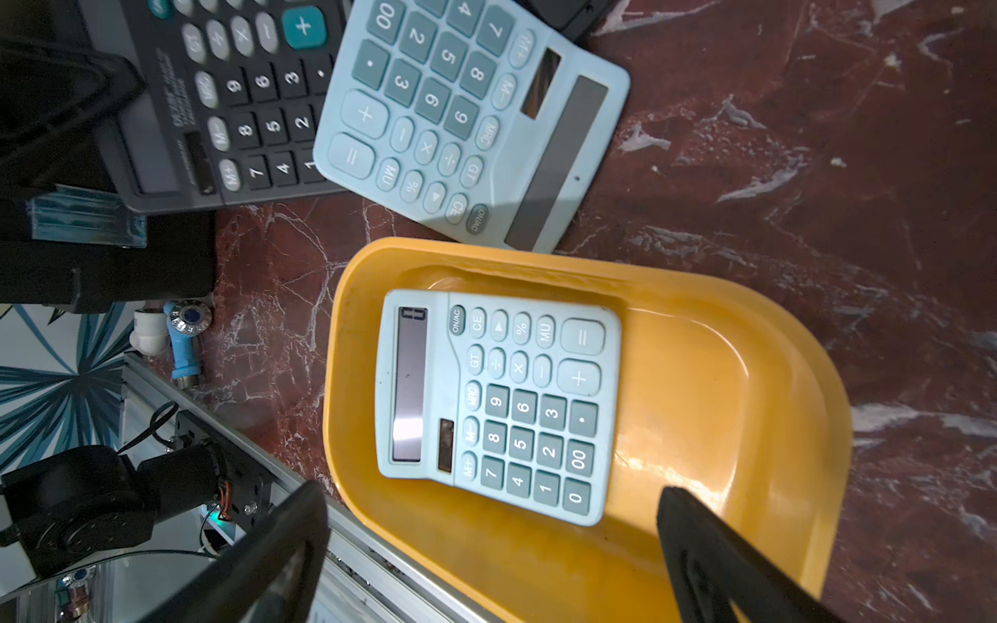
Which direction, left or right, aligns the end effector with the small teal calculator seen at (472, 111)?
Left for the small teal calculator seen at (472, 111).

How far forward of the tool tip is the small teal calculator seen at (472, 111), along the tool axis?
I'd say 16.5 cm.

